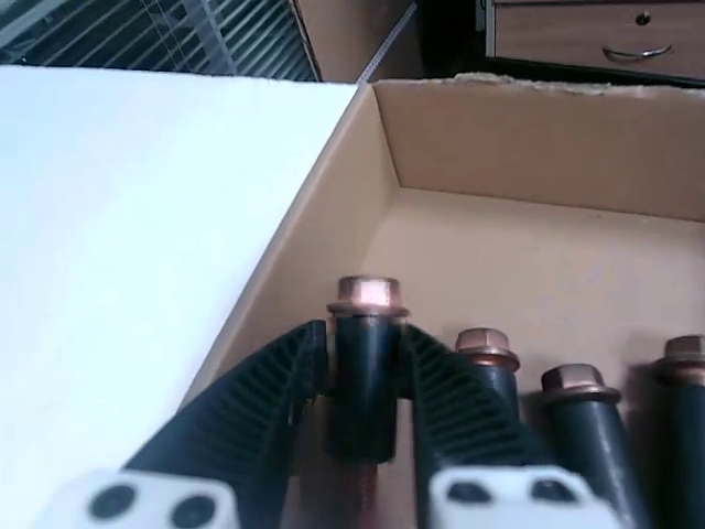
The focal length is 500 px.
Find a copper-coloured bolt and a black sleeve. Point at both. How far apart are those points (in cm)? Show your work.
Copper-coloured bolt: at (366, 293), depth ≈ 12.7 cm
Black sleeve: at (364, 398), depth ≈ 12.1 cm
Difference in the image plane ≈ 2.5 cm
Depth difference = 12.7 − 12.1 = 0.6 cm
Distance = √(difference in the image plane² + depth difference²) = √(2.5² + 0.6²) = 2.6 cm
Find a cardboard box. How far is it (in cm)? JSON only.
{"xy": [529, 144], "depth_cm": 18.2}
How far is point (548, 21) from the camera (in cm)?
95.4
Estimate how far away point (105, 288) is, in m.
0.20
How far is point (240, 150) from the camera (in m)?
0.24
